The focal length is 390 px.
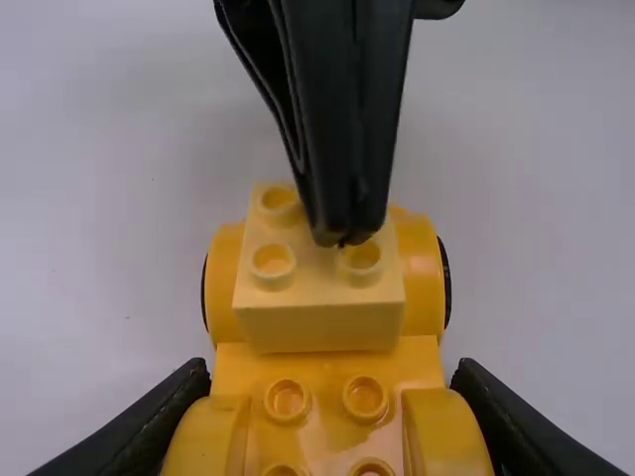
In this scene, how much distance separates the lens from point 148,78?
20.1cm

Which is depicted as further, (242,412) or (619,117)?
(619,117)

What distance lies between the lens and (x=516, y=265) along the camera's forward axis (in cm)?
12.3

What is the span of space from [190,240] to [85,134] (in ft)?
0.29

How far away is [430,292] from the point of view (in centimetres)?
8.8

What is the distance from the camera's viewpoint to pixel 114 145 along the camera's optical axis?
168mm

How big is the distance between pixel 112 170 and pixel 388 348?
5.36 inches

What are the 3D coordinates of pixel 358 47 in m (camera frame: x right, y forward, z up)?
(0.005, 0.055, 0.028)

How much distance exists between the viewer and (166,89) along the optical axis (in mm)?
194

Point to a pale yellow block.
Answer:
(317,323)

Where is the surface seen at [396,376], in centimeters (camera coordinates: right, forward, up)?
(1.5, 8.4, -2.9)

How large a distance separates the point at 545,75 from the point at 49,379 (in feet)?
0.77

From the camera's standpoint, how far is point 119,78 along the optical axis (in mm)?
203

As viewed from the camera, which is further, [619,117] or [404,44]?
[619,117]

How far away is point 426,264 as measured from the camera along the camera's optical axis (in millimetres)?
89

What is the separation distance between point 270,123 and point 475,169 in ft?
0.29

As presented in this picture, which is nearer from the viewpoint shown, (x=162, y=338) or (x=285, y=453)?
(x=285, y=453)

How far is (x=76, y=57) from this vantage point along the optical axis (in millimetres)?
220
